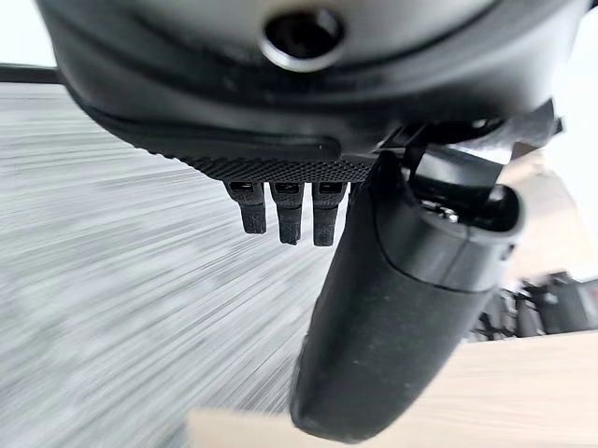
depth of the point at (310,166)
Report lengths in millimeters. 85 mm or so.
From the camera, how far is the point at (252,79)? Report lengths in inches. The point at (252,79) sits about 1.8 in away.
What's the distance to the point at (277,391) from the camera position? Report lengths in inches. Roughly 30.7 in from the viewpoint.
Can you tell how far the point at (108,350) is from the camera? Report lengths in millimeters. About 550 mm.
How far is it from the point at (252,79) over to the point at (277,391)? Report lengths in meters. They're about 0.866 m apart.
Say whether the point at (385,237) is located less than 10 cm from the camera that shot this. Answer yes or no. Yes
